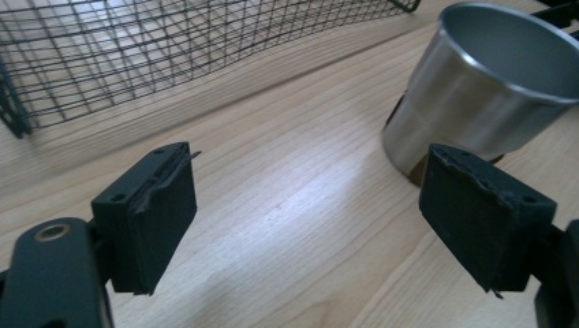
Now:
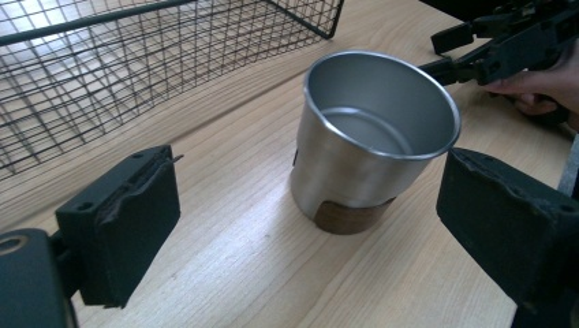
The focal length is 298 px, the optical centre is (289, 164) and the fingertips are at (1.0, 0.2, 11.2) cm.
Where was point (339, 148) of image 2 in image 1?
[470, 84]
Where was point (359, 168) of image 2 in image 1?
[484, 108]
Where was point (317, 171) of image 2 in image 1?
[432, 115]
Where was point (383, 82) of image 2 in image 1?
[505, 38]
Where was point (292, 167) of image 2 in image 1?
[385, 124]
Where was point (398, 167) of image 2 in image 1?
[525, 112]
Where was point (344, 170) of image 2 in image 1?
[466, 110]
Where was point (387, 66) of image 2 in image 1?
[509, 22]
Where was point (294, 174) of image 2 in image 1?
[391, 128]
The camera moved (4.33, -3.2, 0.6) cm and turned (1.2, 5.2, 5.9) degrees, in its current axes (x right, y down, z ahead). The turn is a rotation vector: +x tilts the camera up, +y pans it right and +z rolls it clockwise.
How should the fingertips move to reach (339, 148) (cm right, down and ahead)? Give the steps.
In image 1: (470, 84)
Lens distortion: small
With the camera's turn undone = (470, 84) rotated by (-1.2, -5.2, -5.9) degrees = (426, 78)
Disparity in x = 426 − 339 = 87 px
Pixels from centre = 426 − 289 = 137 px
Depth = (focal length × move right − pixels from centre × move ahead) ÷ disparity = (298 × 4.33 − 137 × 0.6) ÷ 87 = (1290.34 − 82.2) ÷ 87 = 1208.14 ÷ 87 = 13.9 cm
Right of the camera = (x − centre x) × depth ÷ focal length = (339 − 289) × 13.9 ÷ 298 = 2.3 cm
Down from the camera = (y − centre y) × depth ÷ focal length = (148 − 164) × 13.9 ÷ 298 = -0.7 cm
Offset = (right, down, depth) − fingertips = (2.3, -0.7, 13.9) − (1.0, 0.2, 11.2) = (1.3, -0.9, 2.7) cm
Between the fingers? no
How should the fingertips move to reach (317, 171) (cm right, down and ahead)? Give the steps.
In image 1: (432, 115)
Lens distortion: small
With the camera's turn undone = (432, 115) rotated by (-1.2, -5.2, -5.9) degrees = (394, 111)
Disparity in x = 394 − 317 = 77 px
Pixels from centre = 394 − 289 = 105 px
Depth = (focal length × move right − pixels from centre × move ahead) ÷ disparity = (298 × 4.33 − 105 × 0.6) ÷ 77 = (1290.34 − 63) ÷ 77 = 1227.34 ÷ 77 = 15.9 cm
Right of the camera = (x − centre x) × depth ÷ focal length = (317 − 289) × 15.9 ÷ 298 = 1.5 cm
Down from the camera = (y − centre y) × depth ÷ focal length = (171 − 164) × 15.9 ÷ 298 = 0.4 cm
Offset = (right, down, depth) − fingertips = (1.5, 0.4, 15.9) − (1.0, 0.2, 11.2) = (0.5, 0.2, 4.7) cm
Between the fingers? no
